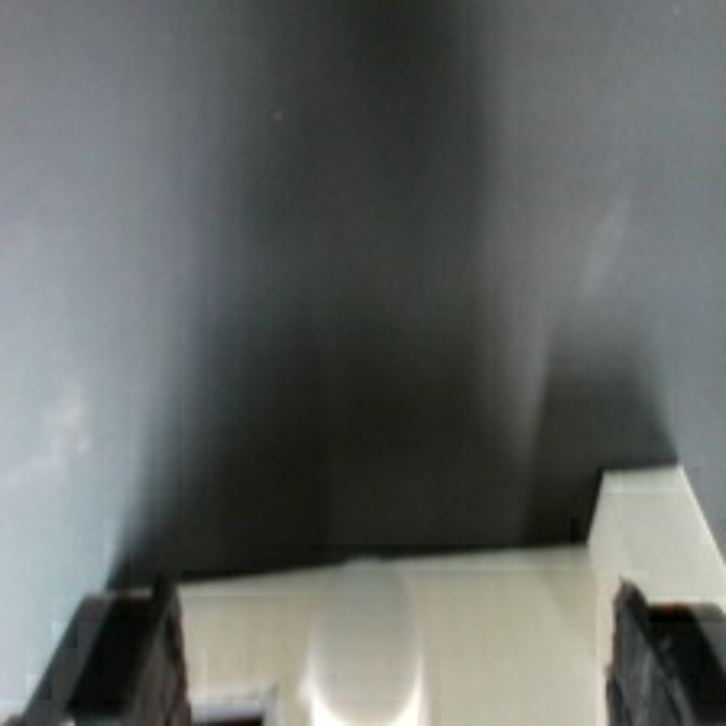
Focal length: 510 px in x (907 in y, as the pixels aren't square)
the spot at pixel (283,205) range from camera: 0.092 m
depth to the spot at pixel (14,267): 0.091 m
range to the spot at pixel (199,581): 0.124 m
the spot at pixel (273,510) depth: 0.118 m
